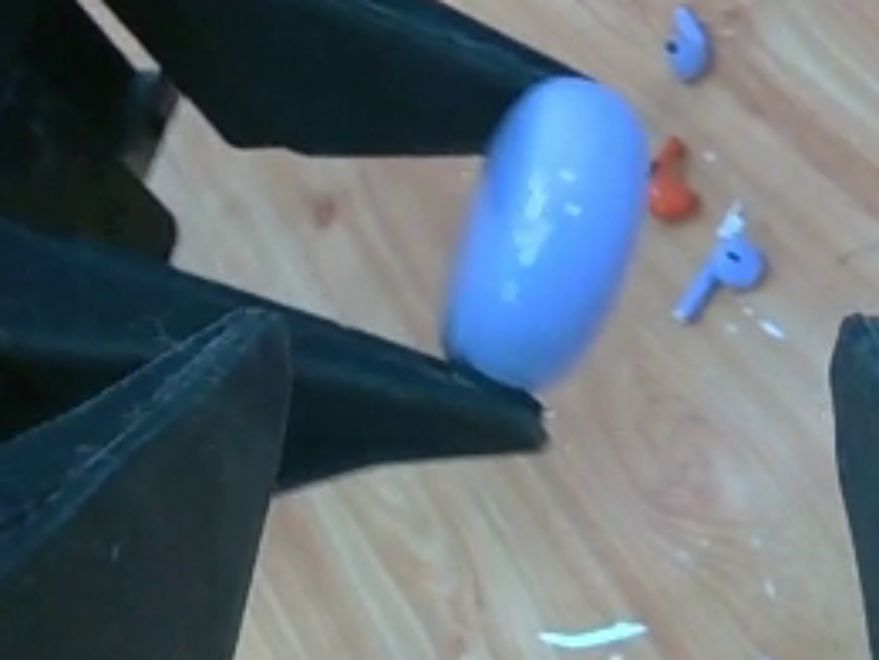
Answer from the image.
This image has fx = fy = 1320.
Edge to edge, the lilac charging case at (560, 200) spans 2.3 centimetres.
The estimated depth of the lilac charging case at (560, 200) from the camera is 18.1 centimetres.
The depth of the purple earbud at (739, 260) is 41.5 centimetres.
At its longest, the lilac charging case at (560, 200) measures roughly 4.5 centimetres.
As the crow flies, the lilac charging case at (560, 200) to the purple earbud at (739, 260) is 24.0 centimetres.
